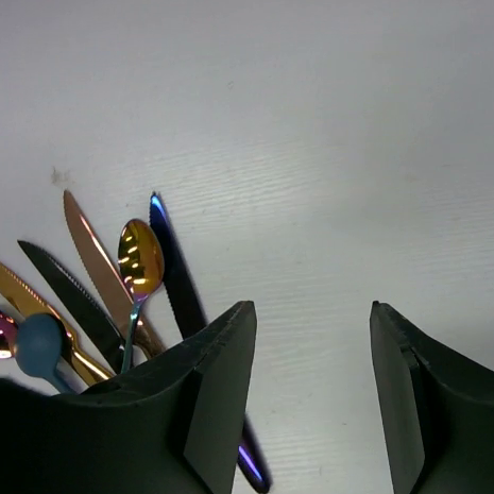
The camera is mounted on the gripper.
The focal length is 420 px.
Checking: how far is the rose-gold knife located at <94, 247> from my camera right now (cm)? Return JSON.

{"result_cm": 28.8}

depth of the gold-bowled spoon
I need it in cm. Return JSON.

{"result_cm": 26.9}

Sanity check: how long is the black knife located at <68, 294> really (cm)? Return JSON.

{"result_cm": 10.2}

